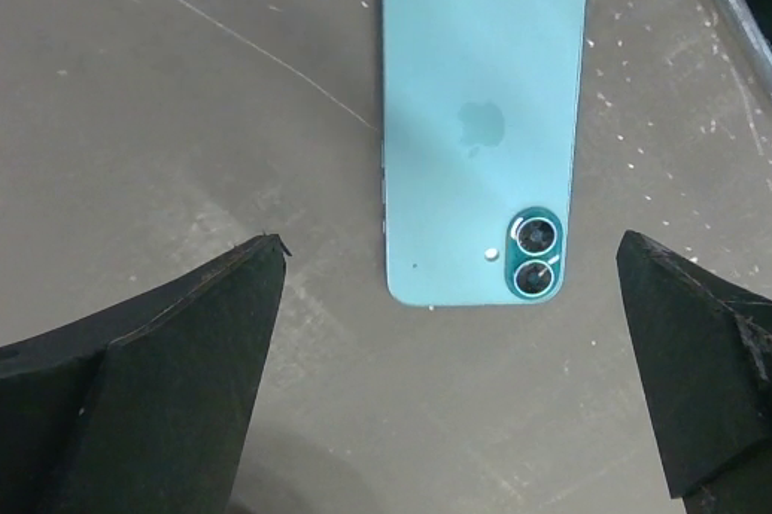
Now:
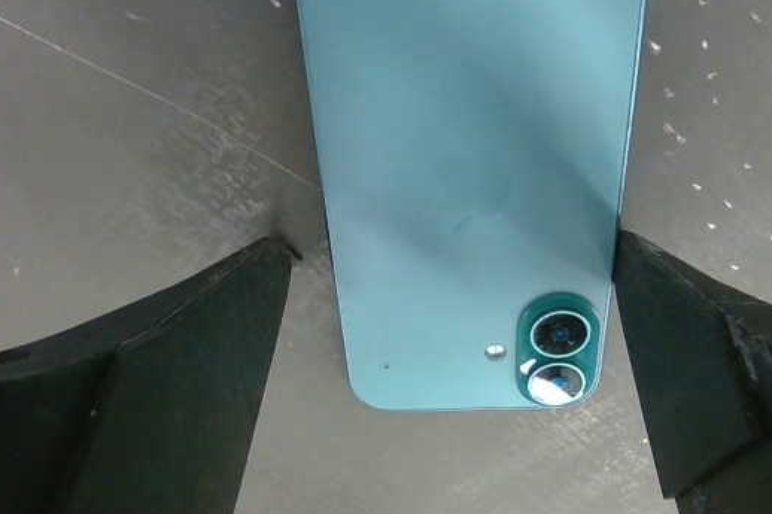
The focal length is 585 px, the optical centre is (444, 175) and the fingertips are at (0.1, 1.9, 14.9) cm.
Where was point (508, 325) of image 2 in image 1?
[501, 232]
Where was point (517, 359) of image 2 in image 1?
[506, 259]
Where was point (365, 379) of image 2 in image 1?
[398, 278]
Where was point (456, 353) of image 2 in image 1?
[464, 256]
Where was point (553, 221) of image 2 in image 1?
[531, 153]
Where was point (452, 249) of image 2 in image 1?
[465, 171]
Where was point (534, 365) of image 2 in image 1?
[518, 262]
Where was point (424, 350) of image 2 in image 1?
[442, 252]
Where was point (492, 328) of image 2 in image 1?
[490, 235]
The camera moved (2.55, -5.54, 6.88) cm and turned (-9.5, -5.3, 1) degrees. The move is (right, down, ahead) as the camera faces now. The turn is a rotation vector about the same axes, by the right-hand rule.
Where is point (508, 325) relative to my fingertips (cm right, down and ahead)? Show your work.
Same point in image 1: (501, 232)
Lens distortion: small
Corrected for the turn = (501, 232) rotated by (9.5, 5.3, -1) degrees = (556, 133)
Shift in y = 133 − 325 = -192 px
Pixels from centre = 133 − 175 = -42 px
Depth = (focal length × move down − pixels from centre × move ahead) / shift = (585 × (-5.54) − (-42) × 6.88) / (-192) = (-3240.9 − (-288.96)) / (-192) = -2951.94 / (-192) = 15.4 cm
Right of the camera = (x − centre x) × depth / focal length = (508 − 444) × 15.4 / 585 = 1.7 cm
Down from the camera = (y − centre y) × depth / focal length = (325 − 175) × 15.4 / 585 = 3.9 cm
Offset = (right, down, depth) − fingertips = (1.7, 3.9, 15.4) − (0.1, 1.9, 14.9) = (1.6, 2.0, 0.5) cm
Between the fingers? maybe
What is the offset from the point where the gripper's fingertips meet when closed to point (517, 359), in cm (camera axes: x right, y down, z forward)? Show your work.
Same point in image 1: (506, 259)
Lens distortion: small
Corrected for the turn = (506, 259) rotated by (9.5, 5.3, -1) degrees = (561, 160)
Shift in y = 160 − 359 = -199 px
Pixels from centre = 160 − 175 = -15 px
Depth = (focal length × move down − pixels from centre × move ahead) / shift = (585 × (-5.54) − (-15) × 6.88) / (-199) = (-3240.9 − (-103.2)) / (-199) = -3137.7 / (-199) = 15.8 cm
Right of the camera = (x − centre x) × depth / focal length = (517 − 444) × 15.8 / 585 = 2.0 cm
Down from the camera = (y − centre y) × depth / focal length = (359 − 175) × 15.8 / 585 = 5.0 cm
Offset = (right, down, depth) − fingertips = (2.0, 5.0, 15.8) − (0.1, 1.9, 14.9) = (1.9, 3.1, 0.9) cm
Between the fingers? no
